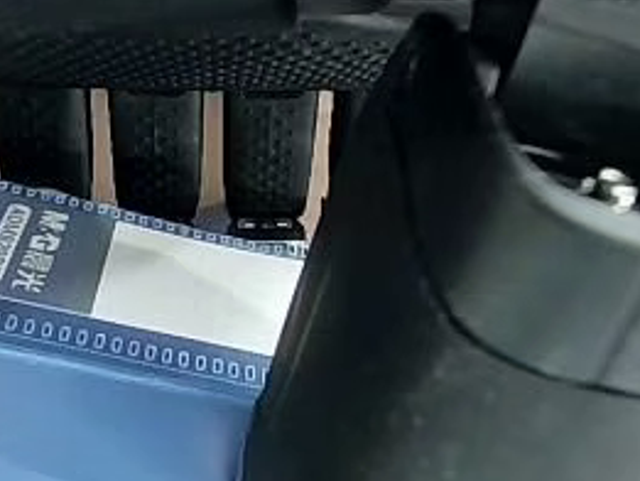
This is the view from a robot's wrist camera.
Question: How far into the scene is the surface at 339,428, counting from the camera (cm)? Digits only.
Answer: 6.9

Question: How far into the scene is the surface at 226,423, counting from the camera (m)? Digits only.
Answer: 0.094

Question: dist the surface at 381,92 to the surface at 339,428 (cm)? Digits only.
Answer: 3.0

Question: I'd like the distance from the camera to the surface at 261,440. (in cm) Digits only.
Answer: 8.3

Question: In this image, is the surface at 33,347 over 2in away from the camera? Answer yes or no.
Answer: Yes.

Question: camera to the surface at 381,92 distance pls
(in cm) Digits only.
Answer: 6.6

